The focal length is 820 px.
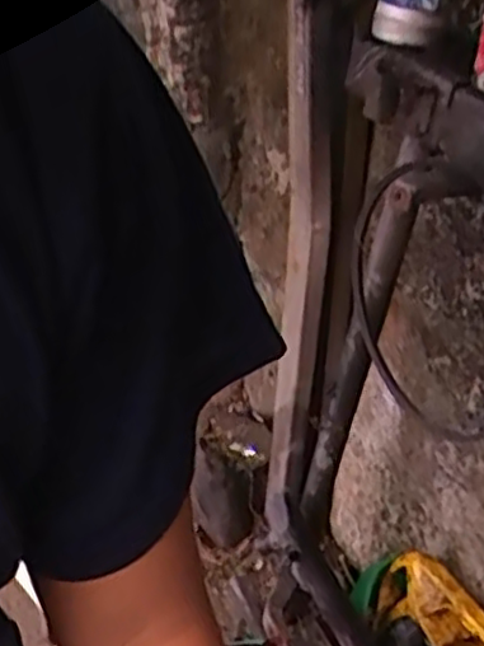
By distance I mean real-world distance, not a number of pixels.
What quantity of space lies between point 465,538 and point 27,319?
106.0 centimetres

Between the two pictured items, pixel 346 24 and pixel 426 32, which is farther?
pixel 346 24

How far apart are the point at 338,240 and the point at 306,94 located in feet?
0.739

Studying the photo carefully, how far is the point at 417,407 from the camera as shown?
1206 mm

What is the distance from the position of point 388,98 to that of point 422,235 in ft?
0.949

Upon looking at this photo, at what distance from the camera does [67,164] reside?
255mm

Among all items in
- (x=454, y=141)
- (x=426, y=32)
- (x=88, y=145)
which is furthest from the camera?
(x=426, y=32)

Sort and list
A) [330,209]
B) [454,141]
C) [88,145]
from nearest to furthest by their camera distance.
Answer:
[88,145] → [454,141] → [330,209]

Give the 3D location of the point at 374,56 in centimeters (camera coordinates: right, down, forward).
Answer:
(14.9, -29.7, 95.6)

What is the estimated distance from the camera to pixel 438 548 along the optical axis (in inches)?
48.82

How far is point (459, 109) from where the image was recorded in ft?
2.787

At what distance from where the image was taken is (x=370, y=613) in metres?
1.233

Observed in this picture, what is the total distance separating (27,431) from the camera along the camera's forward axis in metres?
0.266

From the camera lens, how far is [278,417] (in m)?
1.504

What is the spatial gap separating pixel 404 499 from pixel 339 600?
0.630ft

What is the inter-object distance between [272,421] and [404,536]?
331 millimetres

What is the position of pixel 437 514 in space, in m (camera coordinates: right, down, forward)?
(0.297, 0.290, 1.231)

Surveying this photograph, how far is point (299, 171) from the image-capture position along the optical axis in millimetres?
1242

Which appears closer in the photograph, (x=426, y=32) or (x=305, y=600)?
(x=426, y=32)

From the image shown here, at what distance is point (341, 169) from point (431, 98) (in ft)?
1.226

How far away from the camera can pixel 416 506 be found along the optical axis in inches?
50.27

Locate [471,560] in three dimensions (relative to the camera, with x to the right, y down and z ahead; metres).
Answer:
(0.334, 0.343, 1.171)

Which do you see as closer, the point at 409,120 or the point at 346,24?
the point at 409,120
